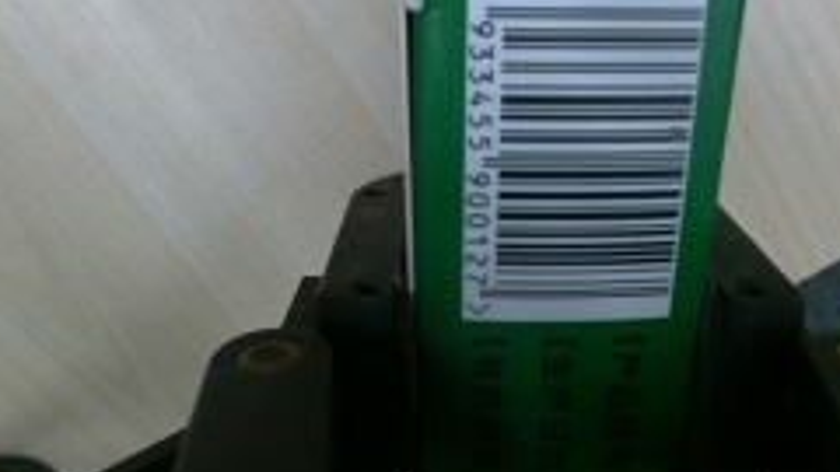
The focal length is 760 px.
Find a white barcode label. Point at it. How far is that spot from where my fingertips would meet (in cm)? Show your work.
Where the fingertips would meet: pixel (517, 232), depth: about 11.2 cm
White barcode label: pixel (586, 26), depth: about 6.8 cm
Forward = object depth - fingertip depth = 6.8 - 11.2 = -4.4 cm
Right of the fingertips: about 0.3 cm
Down from the fingertips: about -2.1 cm
Straight-line distance = sqrt(forward^2 + right^2 + down^2) = sqrt((-4.4)^2 + 0.3^2 + (-2.1)^2) = 4.9 cm
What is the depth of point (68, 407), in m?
0.274
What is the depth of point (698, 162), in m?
0.073
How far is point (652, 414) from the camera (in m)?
0.081
